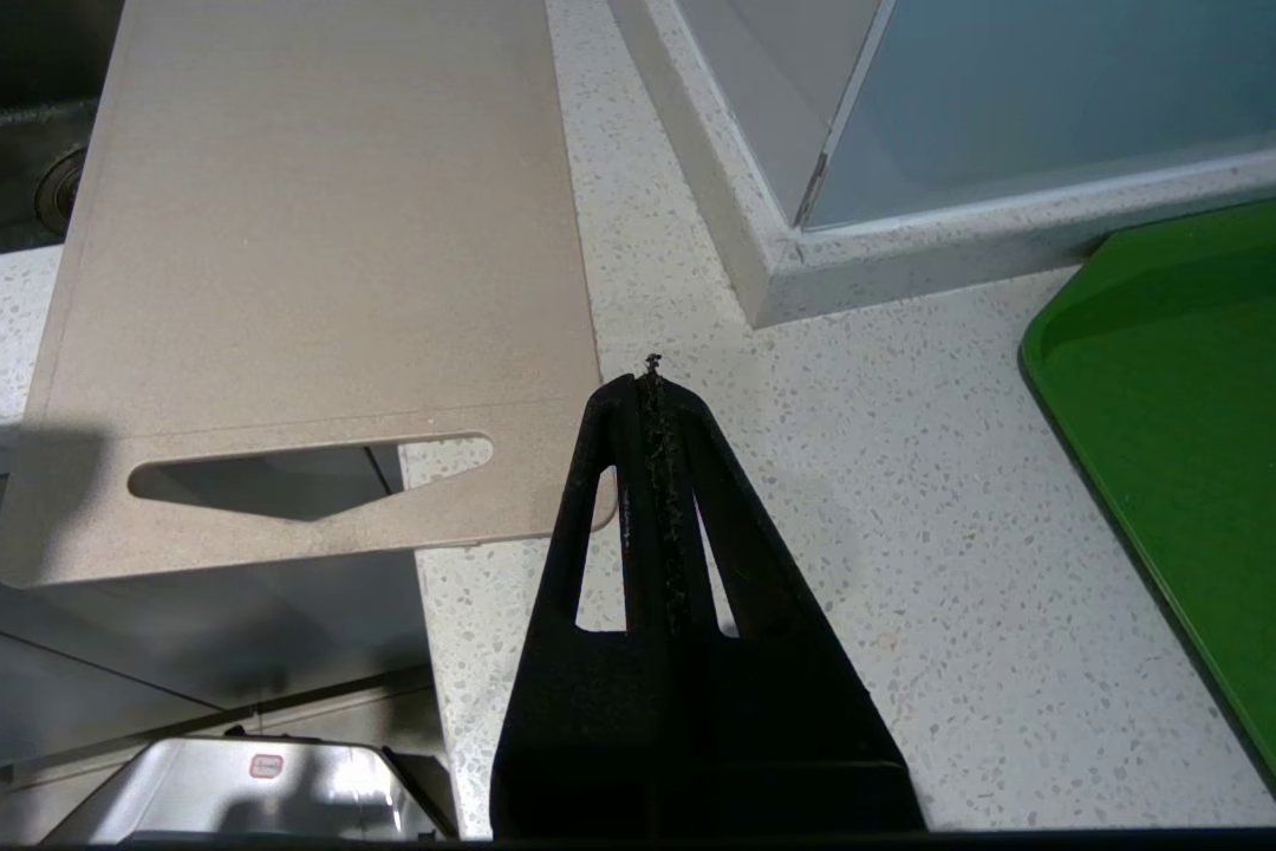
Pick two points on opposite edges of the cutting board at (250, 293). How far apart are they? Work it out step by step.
True size ≈ 25.1 cm
Opposite edges: (53, 293), (587, 293)
Size in the image = 587 − 53 = 534 px
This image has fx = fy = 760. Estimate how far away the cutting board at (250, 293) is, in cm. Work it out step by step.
Depth = focal length × true size ÷ size in the image = 760 × 25.1 ÷ 534 = 35.7 cm
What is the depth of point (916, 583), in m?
0.305
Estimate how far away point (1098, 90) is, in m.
0.290
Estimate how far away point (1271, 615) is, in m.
0.298
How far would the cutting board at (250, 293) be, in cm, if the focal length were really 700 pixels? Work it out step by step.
Depth = focal length × true size ÷ size in the image = 700 × 25.1 ÷ 534 = 32.9 cm
